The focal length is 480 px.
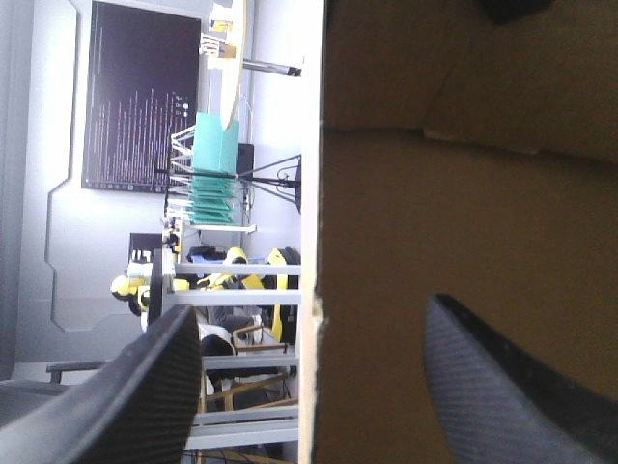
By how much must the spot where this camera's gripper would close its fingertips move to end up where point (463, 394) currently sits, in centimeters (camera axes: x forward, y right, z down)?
(-2.6, 2.9, 0.5)

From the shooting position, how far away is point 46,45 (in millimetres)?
5177

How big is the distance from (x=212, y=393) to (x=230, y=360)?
567 mm

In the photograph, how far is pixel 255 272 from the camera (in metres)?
3.120

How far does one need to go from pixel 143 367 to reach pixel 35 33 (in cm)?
613.2

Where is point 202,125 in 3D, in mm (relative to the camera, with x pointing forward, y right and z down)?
(3534, -762, -614)

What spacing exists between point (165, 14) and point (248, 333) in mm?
3763

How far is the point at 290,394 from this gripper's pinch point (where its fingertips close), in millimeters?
3600

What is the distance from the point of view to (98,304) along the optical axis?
17.150ft

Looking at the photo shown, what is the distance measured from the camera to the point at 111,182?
524.9 cm

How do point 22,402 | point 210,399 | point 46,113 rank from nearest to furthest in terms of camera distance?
point 22,402 < point 210,399 < point 46,113

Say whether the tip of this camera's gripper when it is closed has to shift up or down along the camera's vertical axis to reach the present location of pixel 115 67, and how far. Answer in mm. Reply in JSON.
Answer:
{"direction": "up", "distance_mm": 1574}

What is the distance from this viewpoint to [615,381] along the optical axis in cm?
25.1

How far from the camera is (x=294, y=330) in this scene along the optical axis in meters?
3.339

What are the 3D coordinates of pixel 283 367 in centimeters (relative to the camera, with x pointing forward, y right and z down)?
(348.6, -16.0, 116.2)

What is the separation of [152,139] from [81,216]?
111.5cm

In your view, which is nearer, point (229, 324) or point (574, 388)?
point (574, 388)

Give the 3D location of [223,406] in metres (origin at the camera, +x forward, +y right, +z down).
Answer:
(3.279, -0.558, 1.353)

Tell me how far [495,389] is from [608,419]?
17 mm

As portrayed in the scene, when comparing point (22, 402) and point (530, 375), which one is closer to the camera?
point (530, 375)

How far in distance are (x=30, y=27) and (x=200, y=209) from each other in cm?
328.0

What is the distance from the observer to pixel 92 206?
205.18 inches

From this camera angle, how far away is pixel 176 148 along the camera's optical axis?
386.3cm

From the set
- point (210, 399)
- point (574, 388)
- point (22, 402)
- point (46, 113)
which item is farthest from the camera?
point (46, 113)

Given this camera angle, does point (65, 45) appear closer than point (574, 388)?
No

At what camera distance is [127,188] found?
526.9 cm

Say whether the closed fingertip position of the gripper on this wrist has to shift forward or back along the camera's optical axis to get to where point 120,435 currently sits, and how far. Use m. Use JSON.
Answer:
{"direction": "back", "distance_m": 0.047}
